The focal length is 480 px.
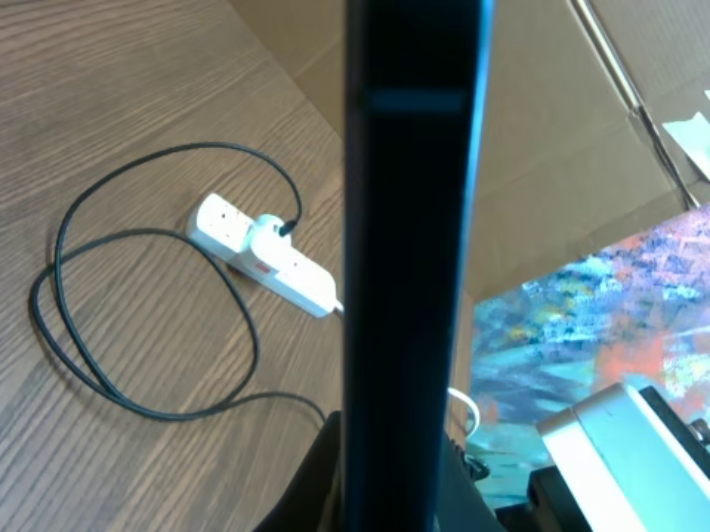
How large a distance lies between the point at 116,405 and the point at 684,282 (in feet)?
3.330

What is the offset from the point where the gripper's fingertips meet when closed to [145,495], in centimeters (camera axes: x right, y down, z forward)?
(-16.3, 14.4, 27.6)

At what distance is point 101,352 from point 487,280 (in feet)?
2.557

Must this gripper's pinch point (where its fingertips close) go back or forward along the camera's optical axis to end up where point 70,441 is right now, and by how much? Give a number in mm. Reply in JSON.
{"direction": "forward", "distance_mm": 255}

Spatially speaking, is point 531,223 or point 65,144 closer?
point 65,144

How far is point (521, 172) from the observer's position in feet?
2.822

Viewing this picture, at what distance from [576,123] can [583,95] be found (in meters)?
0.046

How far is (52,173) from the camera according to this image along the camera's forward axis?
16.98 inches

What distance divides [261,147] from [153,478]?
1.504 ft

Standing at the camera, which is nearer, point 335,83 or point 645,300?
point 335,83

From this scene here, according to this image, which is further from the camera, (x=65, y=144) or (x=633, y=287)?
(x=633, y=287)

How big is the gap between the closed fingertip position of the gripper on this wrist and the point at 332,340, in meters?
0.529

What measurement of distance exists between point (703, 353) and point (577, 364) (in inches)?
10.15

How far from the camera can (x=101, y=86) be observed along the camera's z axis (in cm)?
51.8

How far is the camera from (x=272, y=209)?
25.51 inches

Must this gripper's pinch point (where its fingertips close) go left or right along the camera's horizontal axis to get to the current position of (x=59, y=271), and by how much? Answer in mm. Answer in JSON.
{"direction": "left", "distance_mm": 238}

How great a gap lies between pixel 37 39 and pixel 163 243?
0.784 feet

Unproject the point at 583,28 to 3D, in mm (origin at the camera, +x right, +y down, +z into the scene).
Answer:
(347, -361, 718)

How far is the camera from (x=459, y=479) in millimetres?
67

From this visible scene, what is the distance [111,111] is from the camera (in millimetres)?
513

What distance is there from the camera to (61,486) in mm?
334

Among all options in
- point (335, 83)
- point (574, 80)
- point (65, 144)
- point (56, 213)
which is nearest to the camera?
point (56, 213)

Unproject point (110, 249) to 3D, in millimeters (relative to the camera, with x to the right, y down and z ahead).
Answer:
(-224, -16, 443)

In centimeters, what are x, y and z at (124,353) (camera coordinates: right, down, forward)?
(-19.5, 7.5, 40.9)

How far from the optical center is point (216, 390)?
1.511 ft

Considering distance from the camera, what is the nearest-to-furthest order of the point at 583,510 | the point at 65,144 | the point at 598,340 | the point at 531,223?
1. the point at 583,510
2. the point at 65,144
3. the point at 531,223
4. the point at 598,340

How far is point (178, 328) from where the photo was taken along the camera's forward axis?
458mm
